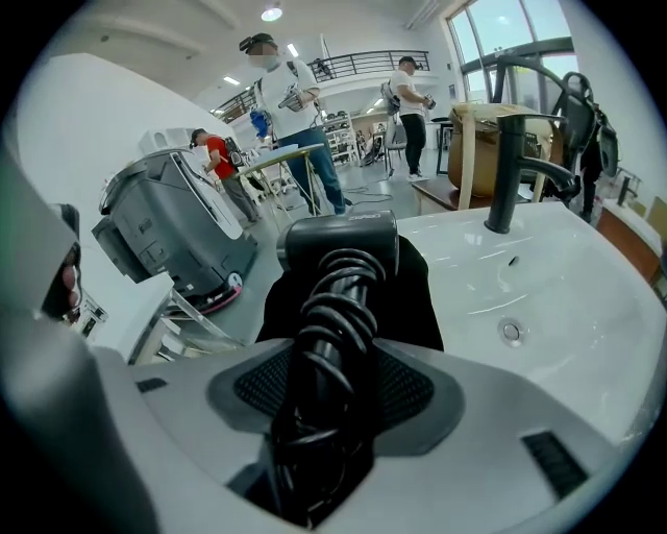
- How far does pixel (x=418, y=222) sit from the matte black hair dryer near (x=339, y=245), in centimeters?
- It comes to 19.8 centimeters.
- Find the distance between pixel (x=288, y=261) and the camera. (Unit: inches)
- About 5.5 inches from the camera.
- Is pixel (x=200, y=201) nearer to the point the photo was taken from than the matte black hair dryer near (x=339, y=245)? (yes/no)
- No.
